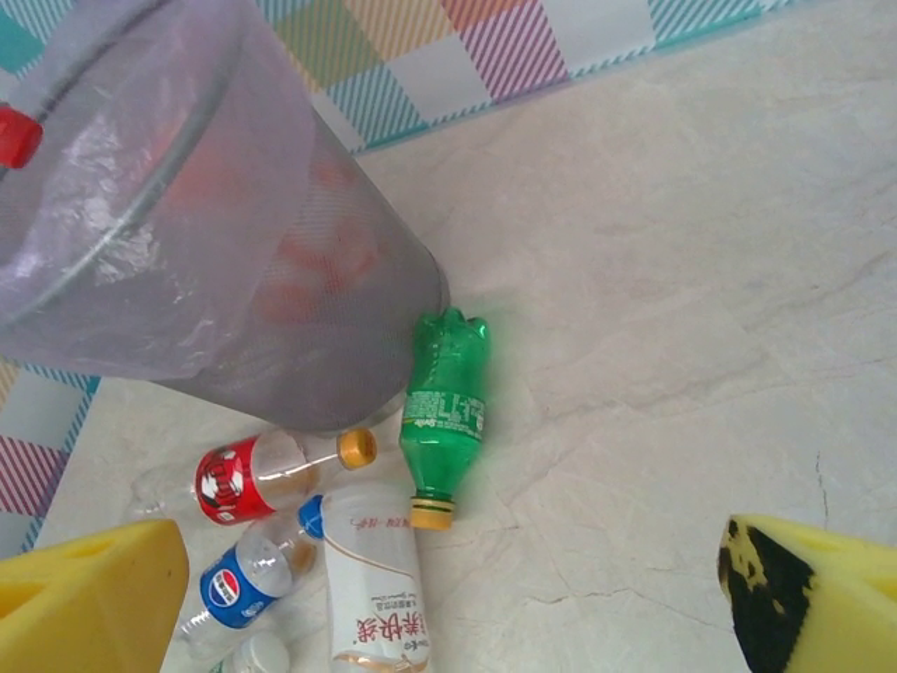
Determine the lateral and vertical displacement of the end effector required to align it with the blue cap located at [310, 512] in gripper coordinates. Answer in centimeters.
10.4cm to the left, 23.5cm down
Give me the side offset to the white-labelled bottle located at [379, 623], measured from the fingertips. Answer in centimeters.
4.1cm to the left
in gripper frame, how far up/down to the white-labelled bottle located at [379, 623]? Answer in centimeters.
23.6cm down
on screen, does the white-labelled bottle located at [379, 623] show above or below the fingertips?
below
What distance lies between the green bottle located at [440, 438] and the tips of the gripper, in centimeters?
approx. 29.5cm
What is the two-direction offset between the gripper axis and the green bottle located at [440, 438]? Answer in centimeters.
0.4cm to the left, 16.0cm down
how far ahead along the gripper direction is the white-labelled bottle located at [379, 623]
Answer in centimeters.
approx. 15.9cm
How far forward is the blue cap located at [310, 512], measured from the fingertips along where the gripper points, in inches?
approx. 9.9in
